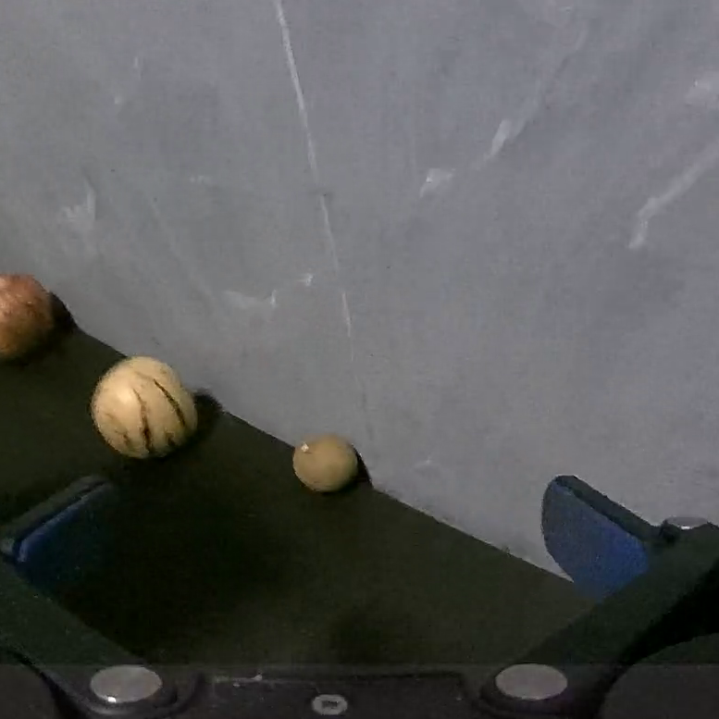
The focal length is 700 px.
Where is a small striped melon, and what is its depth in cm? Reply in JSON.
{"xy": [144, 413], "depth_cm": 33.0}
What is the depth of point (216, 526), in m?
0.307
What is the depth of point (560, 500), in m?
0.123
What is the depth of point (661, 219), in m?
0.155
